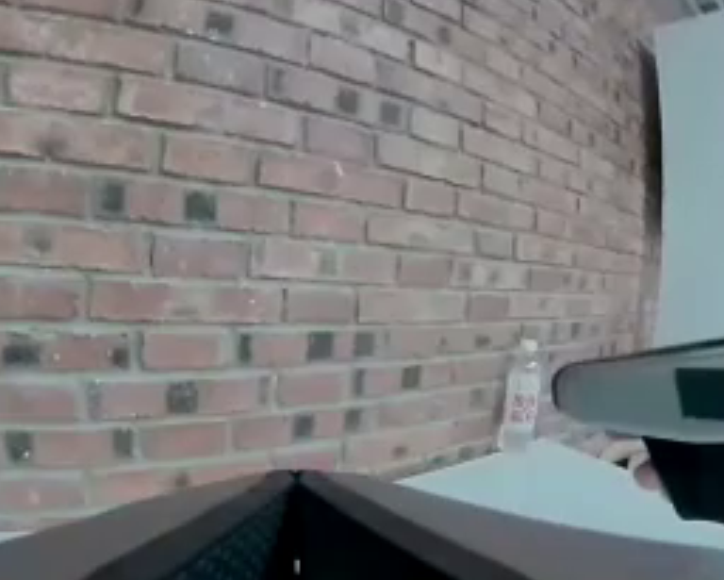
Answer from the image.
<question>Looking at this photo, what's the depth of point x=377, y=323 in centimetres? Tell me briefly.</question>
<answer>From the viewpoint of this photo, point x=377, y=323 is 65.1 cm away.</answer>
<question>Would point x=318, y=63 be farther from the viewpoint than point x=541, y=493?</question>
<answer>nope</answer>
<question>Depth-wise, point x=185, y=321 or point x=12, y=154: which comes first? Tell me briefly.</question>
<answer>In the comparison between point x=185, y=321 and point x=12, y=154, the closer to the camera is point x=12, y=154.</answer>
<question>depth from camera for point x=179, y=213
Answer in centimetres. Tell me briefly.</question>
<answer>Point x=179, y=213 lies at roughly 46.4 cm from the camera.</answer>
